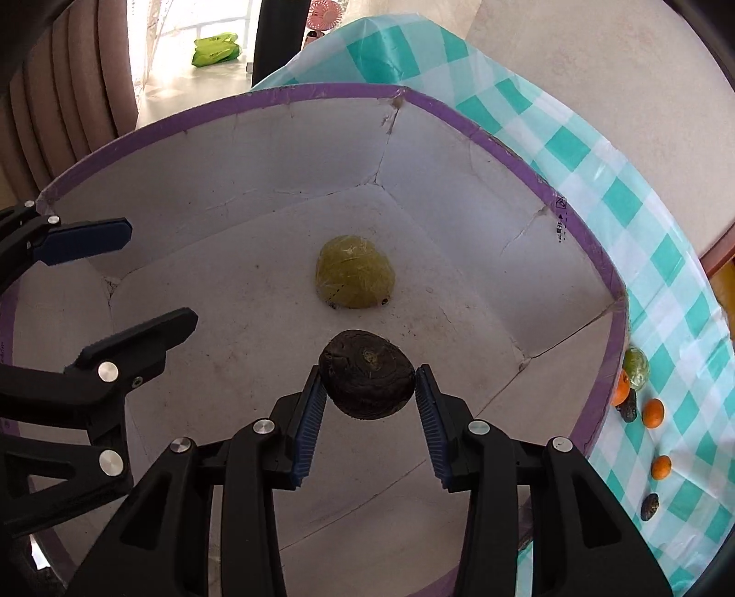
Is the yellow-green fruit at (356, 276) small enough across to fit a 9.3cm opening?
yes
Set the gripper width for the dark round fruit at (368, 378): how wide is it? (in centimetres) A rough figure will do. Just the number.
4
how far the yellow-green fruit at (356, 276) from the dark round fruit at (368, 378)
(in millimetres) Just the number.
102
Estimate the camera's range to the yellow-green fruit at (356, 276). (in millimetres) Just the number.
198
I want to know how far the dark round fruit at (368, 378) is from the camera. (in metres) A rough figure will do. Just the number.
0.11
